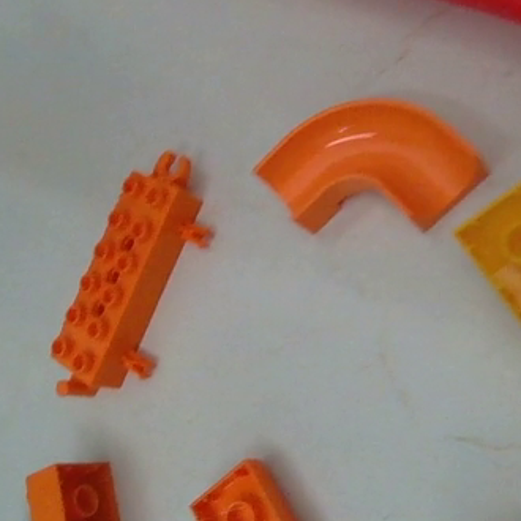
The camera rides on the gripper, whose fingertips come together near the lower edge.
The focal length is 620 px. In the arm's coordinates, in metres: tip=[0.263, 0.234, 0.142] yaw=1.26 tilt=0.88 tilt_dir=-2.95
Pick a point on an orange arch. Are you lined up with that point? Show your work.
Orange arch: at (374, 161)
Where the gripper would land, going straight down: (463, 477)
Error right in the image: about -0.020 m
Error up in the image: about 0.111 m
Image right, in the arm's axes = (cos(yaw), sin(yaw)) = (cos(1.26), sin(1.26)) = (0.306, 0.952)
Image up, in the arm's axes = (-sin(yaw), cos(yaw)) = (-0.952, 0.306)
Move = error right * image right + error up * image up = -0.020 * (0.306, 0.952) + 0.111 * (-0.952, 0.306) = (-0.112, 0.015) m
Goal = tip + move = (0.263, 0.234) + (-0.112, 0.015) = (0.151, 0.249) m
Distance to move = sqrt((-0.112)^2 + 0.015^2) = 0.113 m
Lined up (within 0.02 m)? 0.113 >= 0.02, so no
